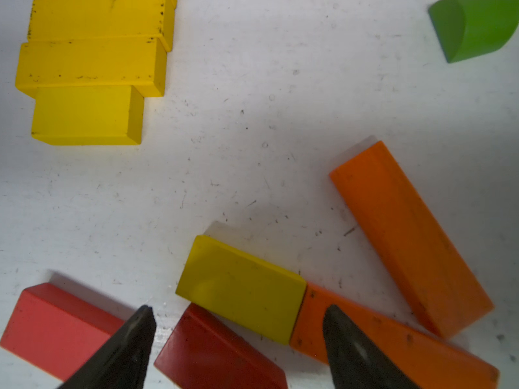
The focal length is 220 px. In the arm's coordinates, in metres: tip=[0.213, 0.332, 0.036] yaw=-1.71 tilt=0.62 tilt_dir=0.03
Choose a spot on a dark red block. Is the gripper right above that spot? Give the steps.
Dark red block: pixel (215, 349)
Spot straight below the gripper: (243, 305)
Error right in the image ≈ -0.013 m
Error up in the image ≈ -0.019 m
Image right, in the arm's axes = (cos(yaw), sin(yaw)) = (cos(-1.71), sin(-1.71)) = (-0.139, -0.990)
Image up, in the arm's axes = (-sin(yaw), cos(yaw)) = (0.990, -0.139)
Move = error right · image right + error up · image up = -0.013 · (-0.139, -0.990) + (-0.019) · (0.990, -0.139) = (-0.017, 0.016) m
Goal = tip + move = (0.213, 0.332) + (-0.017, 0.016) = (0.196, 0.348) m
Length of the move = √((-0.017)² + 0.016²) = 0.023 m
Lined up (within 0.02 m)? 0.023 ≥ 0.02, so no
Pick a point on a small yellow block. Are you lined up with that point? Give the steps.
Small yellow block: pixel (239, 289)
Spot straight below the gripper: (243, 305)
Error right in the image ≈ -0.002 m
Error up in the image ≈ 0.008 m
Image right, in the arm's axes = (cos(yaw), sin(yaw)) = (cos(-1.71), sin(-1.71)) = (-0.139, -0.990)
Image up, in the arm's axes = (-sin(yaw), cos(yaw)) = (0.990, -0.139)
Move = error right · image right + error up · image up = -0.002 · (-0.139, -0.990) + 0.008 · (0.990, -0.139) = (0.008, 0.001) m
Goal = tip + move = (0.213, 0.332) + (0.008, 0.001) = (0.221, 0.333) m
Length of the move = √(0.008² + 0.001²) = 0.008 m
Lined up (within 0.02 m)? 0.008 < 0.02, so yes
